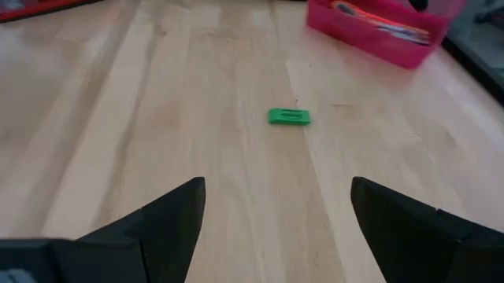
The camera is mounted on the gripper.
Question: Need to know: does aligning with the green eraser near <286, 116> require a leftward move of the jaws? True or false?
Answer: false

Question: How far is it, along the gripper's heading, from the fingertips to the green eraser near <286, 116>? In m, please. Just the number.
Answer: 0.191

